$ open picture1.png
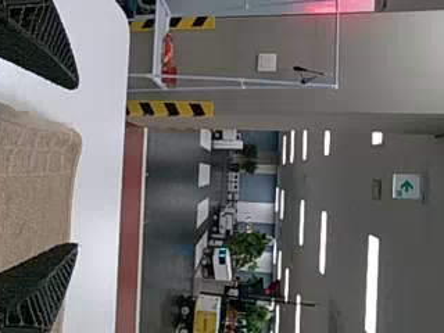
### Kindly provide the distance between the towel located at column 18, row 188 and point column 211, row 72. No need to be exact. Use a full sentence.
The Euclidean distance from the towel located at column 18, row 188 to point column 211, row 72 measures 1.95 m.

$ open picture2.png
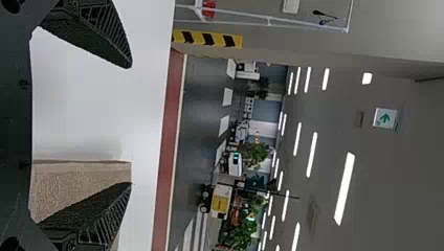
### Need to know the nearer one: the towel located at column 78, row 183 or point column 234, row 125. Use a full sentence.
Of the towel located at column 78, row 183 and point column 234, row 125, the shallower in depth is the towel located at column 78, row 183.

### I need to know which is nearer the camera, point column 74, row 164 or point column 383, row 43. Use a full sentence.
Looking at point column 74, row 164 and point column 383, row 43, what sits nearer the lens is point column 74, row 164.

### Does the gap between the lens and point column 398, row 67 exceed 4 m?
no

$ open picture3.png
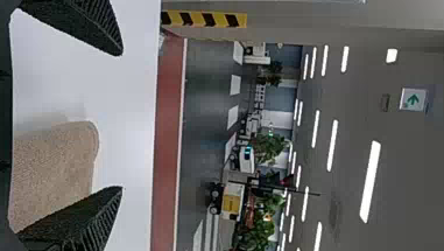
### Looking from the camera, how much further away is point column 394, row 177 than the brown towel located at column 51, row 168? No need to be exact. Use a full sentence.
Subtracting the depth of the brown towel located at column 51, row 168 from that of point column 394, row 177 gives 2.89 m.

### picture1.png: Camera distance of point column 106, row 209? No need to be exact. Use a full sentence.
The camera is separated from point column 106, row 209 by 0.52 m.

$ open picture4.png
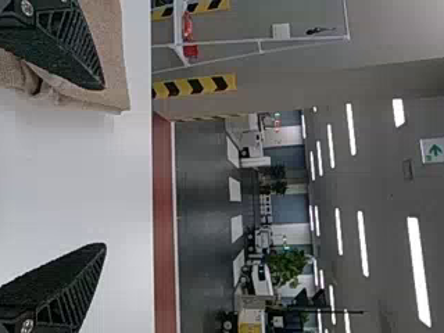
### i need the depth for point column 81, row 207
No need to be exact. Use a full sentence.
The z-distance from the camera to point column 81, row 207 is 0.38 m.

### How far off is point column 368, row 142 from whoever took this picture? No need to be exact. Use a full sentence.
The depth of point column 368, row 142 is 5.25 m.

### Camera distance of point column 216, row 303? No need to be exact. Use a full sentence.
Point column 216, row 303 sits 4.76 m from the camera.

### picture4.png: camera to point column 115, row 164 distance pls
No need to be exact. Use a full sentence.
Point column 115, row 164 has a depth from the camera of 0.47 m.

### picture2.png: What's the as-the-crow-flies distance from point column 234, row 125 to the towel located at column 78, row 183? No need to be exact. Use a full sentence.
The straight-line distance between point column 234, row 125 and the towel located at column 78, row 183 is 10.05 m.

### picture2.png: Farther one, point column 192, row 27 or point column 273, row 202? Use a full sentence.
Seen from the camera, of point column 192, row 27 and point column 273, row 202 the further one is point column 273, row 202.

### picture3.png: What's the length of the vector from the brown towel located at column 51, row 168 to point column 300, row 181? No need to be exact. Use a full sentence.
The Euclidean distance from the brown towel located at column 51, row 168 to point column 300, row 181 measures 10.31 m.

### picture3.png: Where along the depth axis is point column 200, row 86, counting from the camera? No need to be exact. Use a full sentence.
The image puts point column 200, row 86 at a depth of 3.87 m.

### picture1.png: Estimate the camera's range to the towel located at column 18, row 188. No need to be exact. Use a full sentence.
The estimated depth of the towel located at column 18, row 188 from the camera is 0.31 m.

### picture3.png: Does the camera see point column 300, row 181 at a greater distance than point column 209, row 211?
yes

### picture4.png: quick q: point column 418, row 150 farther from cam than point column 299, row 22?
yes

